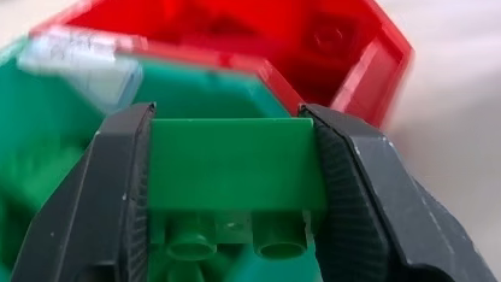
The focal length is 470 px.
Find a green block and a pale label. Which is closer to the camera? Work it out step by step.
Green block: at (230, 165), depth ≈ 8.9 cm
Pale label: at (81, 58), depth ≈ 22.7 cm
Depths: 8.9 < 22.7
Closer: green block
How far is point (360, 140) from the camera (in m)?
0.08
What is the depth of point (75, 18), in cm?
26.5
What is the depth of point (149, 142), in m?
0.09
